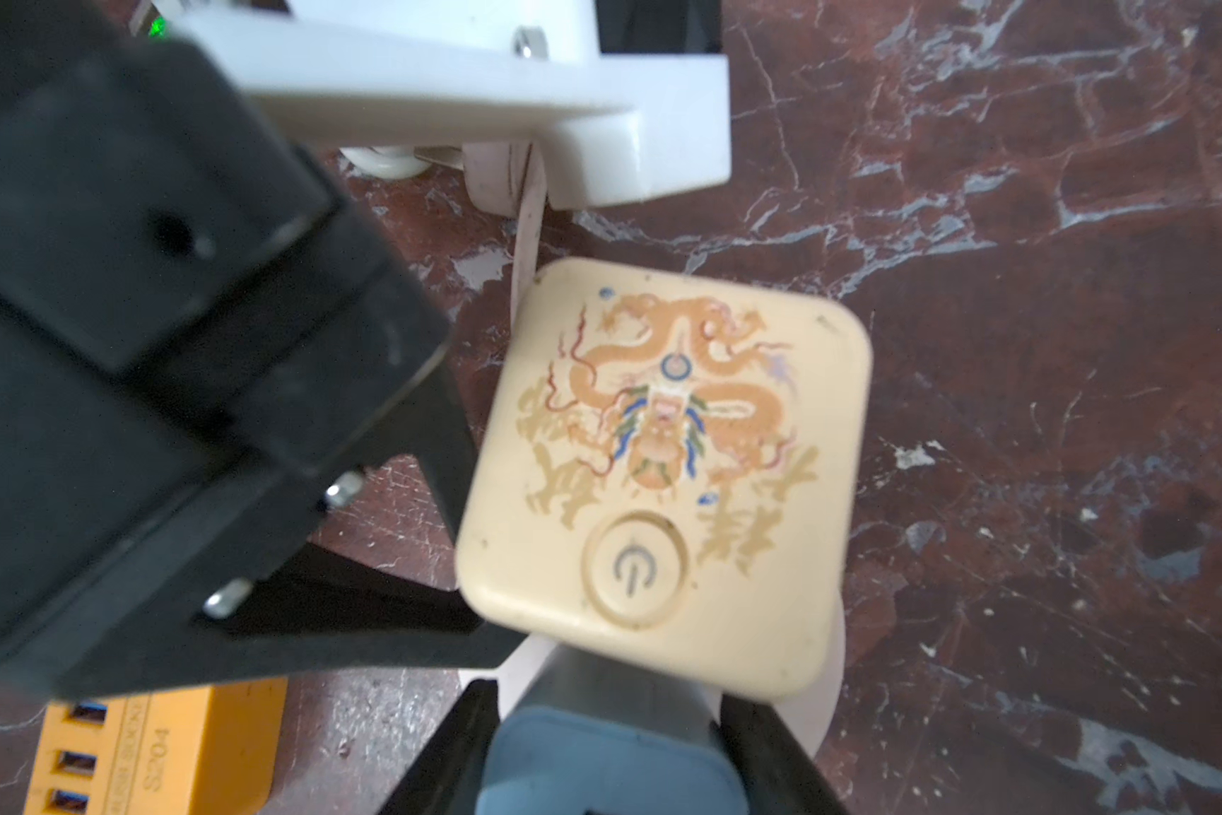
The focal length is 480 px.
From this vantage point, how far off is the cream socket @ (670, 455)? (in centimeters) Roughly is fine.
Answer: Approx. 8 centimeters.
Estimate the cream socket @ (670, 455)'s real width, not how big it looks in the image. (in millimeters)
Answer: Approx. 58 millimeters.
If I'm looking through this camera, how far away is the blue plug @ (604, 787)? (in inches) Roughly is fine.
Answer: Approx. 3 inches.
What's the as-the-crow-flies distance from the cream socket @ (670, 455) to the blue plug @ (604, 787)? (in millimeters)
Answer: Approx. 49 millimeters.
